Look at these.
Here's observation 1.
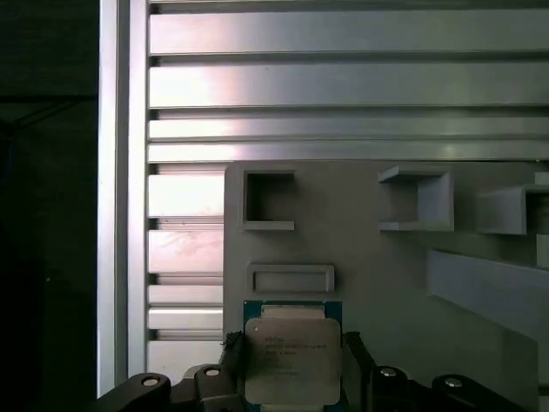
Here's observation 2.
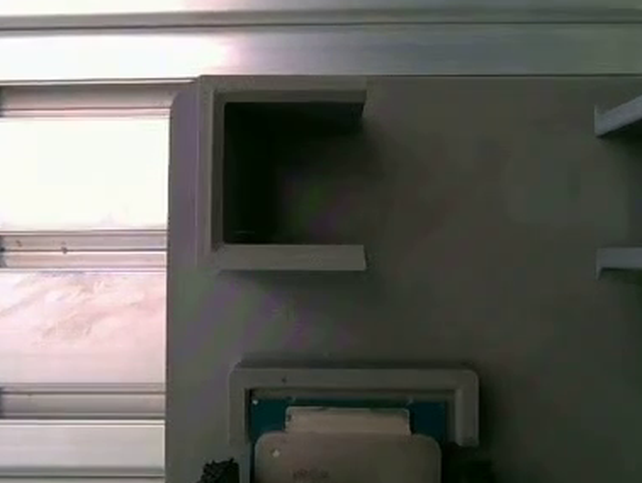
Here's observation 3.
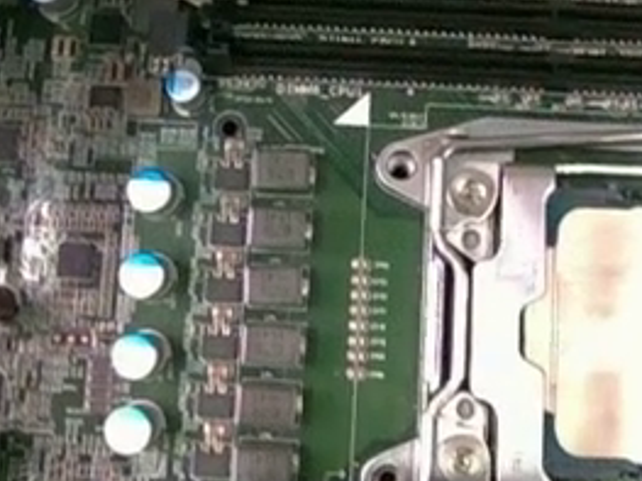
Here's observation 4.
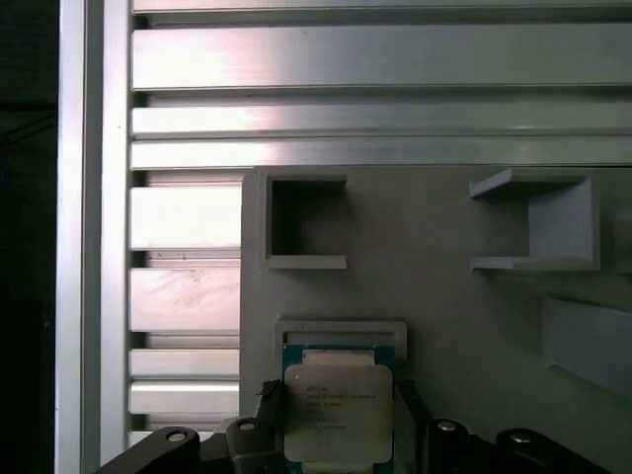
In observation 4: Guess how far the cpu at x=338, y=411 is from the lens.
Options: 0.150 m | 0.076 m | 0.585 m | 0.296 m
0.150 m
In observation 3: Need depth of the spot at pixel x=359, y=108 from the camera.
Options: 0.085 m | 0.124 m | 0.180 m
0.180 m
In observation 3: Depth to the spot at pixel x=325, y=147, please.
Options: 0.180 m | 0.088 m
0.180 m
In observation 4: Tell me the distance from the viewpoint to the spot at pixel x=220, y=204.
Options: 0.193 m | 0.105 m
0.193 m
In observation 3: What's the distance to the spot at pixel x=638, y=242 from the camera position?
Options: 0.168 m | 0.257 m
0.168 m
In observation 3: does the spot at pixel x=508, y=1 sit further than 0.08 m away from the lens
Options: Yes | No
Yes
